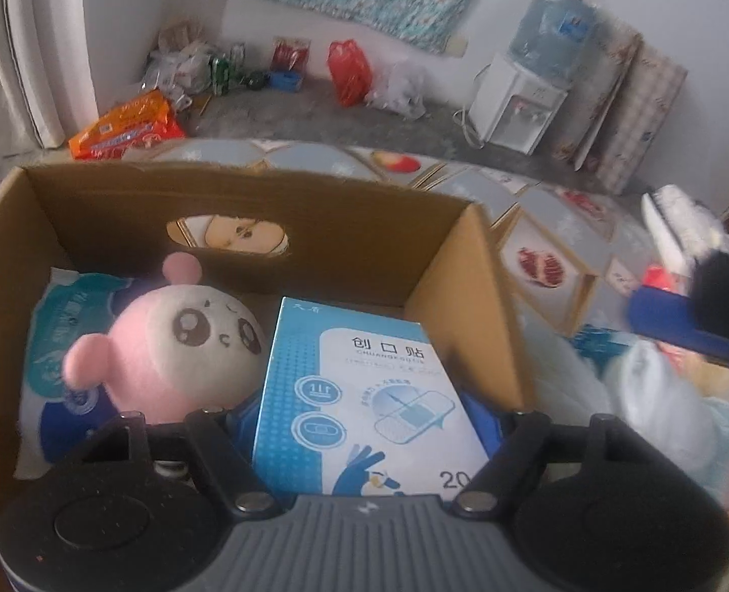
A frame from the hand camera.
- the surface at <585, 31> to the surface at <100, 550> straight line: 173 cm
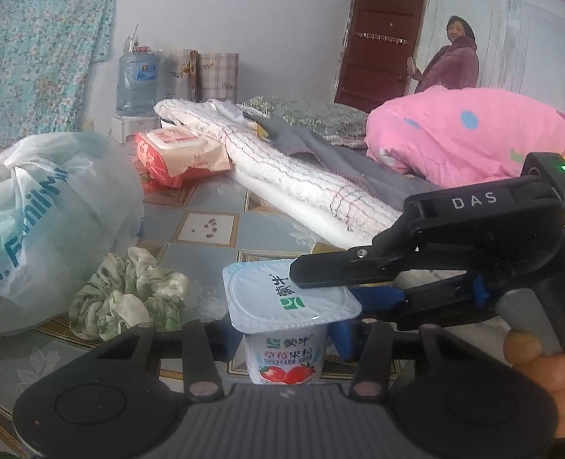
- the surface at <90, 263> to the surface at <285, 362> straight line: 16 cm
